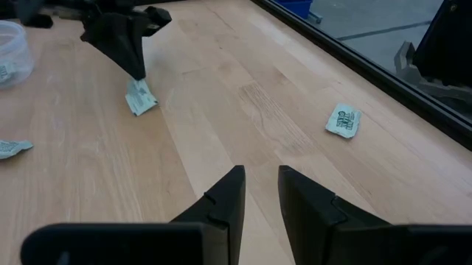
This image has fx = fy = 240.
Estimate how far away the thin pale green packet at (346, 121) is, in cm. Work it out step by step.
Actual size ≈ 3.3 cm
Edge pixels: (331, 115), (357, 126)
Size in pixels = sqrt((357 - 331)^2 + (126 - 115)^2) = 28 px
Depth = focal length * actual size / size in pixels = 240 * 3.3 / 28 = 28.3 cm
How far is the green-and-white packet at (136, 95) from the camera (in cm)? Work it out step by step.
Actual size ≈ 3.1 cm
Edge pixels: (127, 102), (148, 89)
Size in pixels = sqrt((148 - 127)^2 + (102 - 89)^2) = 25 px
Depth = focal length * actual size / size in pixels = 240 * 3.1 / 25 = 29.8 cm
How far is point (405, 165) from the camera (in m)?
0.250
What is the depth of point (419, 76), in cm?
163.3
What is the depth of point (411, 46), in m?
1.871
